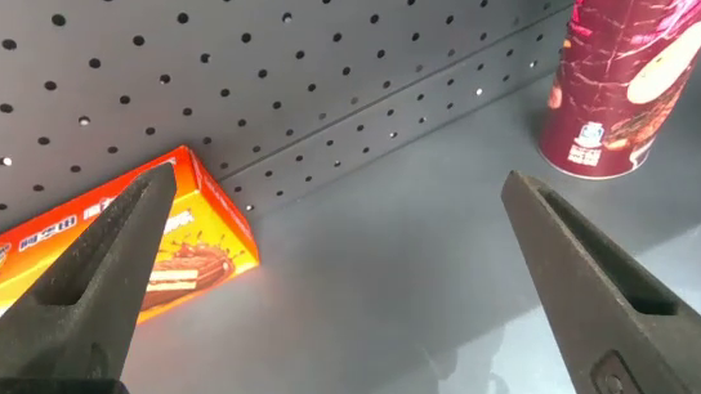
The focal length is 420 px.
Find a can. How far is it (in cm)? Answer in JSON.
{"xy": [644, 14], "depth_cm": 18.8}
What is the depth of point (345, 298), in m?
0.283
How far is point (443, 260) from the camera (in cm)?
28.1
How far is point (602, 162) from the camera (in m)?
0.271
